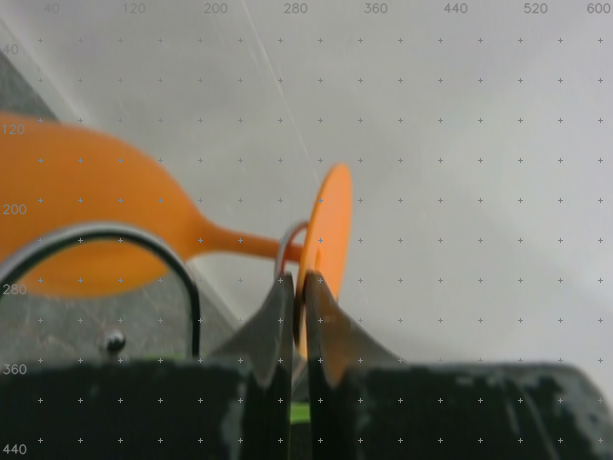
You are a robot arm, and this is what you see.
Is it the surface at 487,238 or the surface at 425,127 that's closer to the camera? the surface at 425,127
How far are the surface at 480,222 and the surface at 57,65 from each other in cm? about 48.5 cm
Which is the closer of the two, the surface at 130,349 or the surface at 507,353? the surface at 130,349
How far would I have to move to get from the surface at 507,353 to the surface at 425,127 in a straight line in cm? about 42.8 cm
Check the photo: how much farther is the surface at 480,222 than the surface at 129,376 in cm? about 43.6 cm
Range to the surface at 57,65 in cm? about 42.7 cm
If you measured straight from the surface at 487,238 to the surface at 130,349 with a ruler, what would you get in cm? about 44.7 cm
